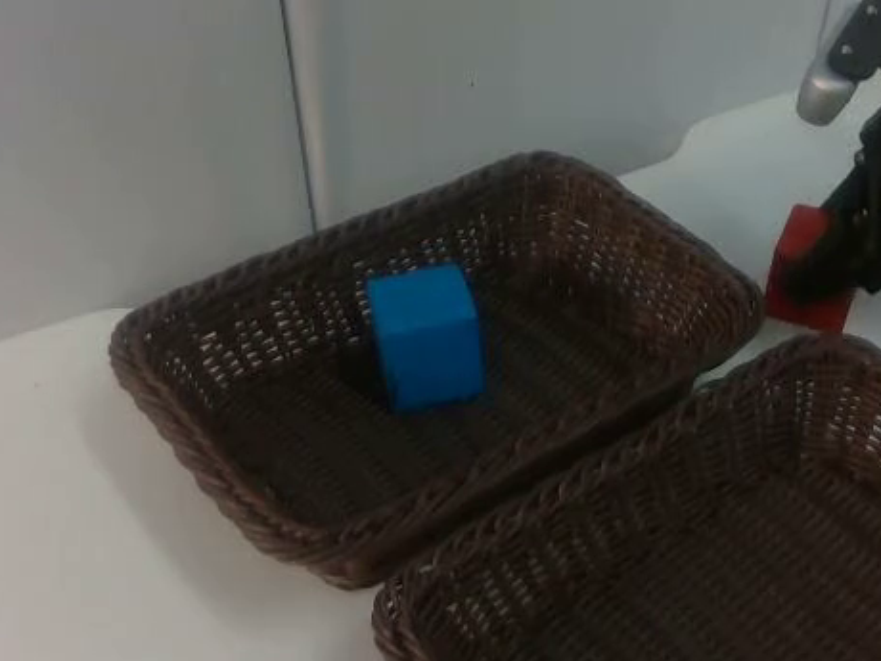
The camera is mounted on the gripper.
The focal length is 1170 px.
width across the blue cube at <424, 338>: 2 inches.
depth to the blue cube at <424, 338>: 23 inches.
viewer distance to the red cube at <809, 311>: 27 inches.
